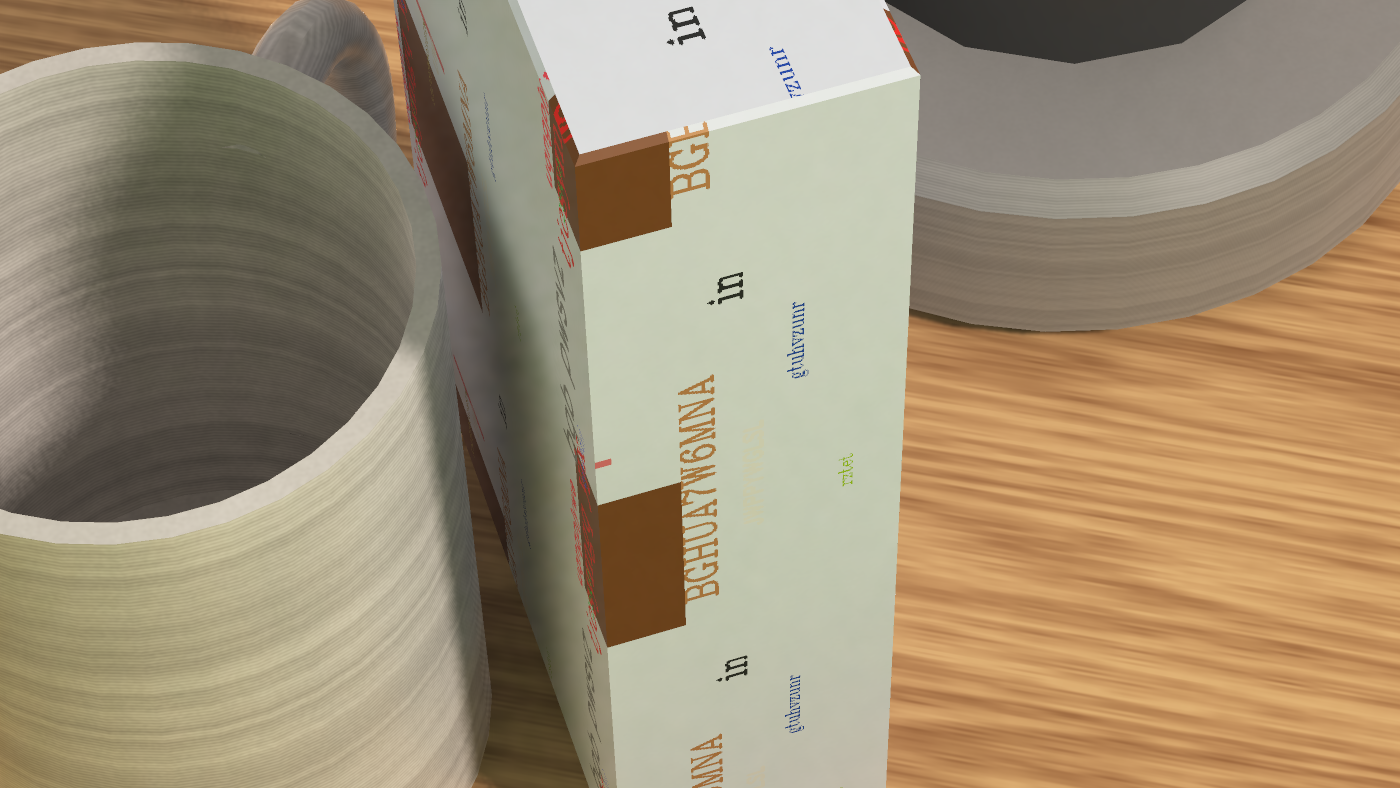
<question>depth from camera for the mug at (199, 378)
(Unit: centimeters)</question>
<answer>52.4</answer>
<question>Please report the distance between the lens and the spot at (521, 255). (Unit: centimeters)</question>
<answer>44.3</answer>
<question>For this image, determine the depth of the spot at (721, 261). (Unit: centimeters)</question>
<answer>40.8</answer>
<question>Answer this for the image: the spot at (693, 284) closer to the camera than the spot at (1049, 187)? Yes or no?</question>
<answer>Yes</answer>
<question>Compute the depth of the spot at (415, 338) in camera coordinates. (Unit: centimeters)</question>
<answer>44.4</answer>
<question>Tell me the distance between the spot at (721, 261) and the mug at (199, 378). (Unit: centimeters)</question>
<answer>13.7</answer>
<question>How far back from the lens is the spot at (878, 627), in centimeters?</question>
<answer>48.0</answer>
